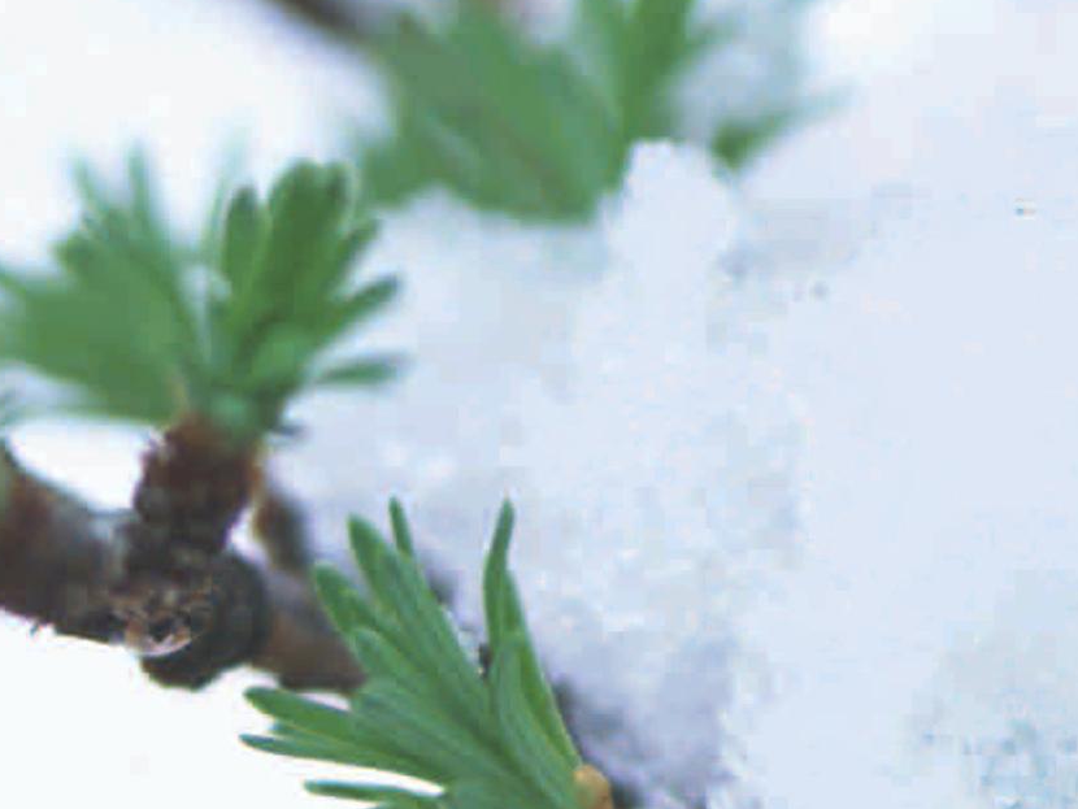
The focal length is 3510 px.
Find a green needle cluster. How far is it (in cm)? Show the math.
Position in the image: (583, 87)
Opposite edges: (359, 148), (798, 38)
Span in the image = sqrt((798 - 359)^2 + (148 - 38)^2) = 453 px
True span: about 3.2 cm
Depth = focal length * true span / span in the image = 3510 * 3.2 / 453 = 24.8 cm
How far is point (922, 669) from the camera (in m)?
0.183
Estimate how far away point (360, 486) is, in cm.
23.7
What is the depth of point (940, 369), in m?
0.194
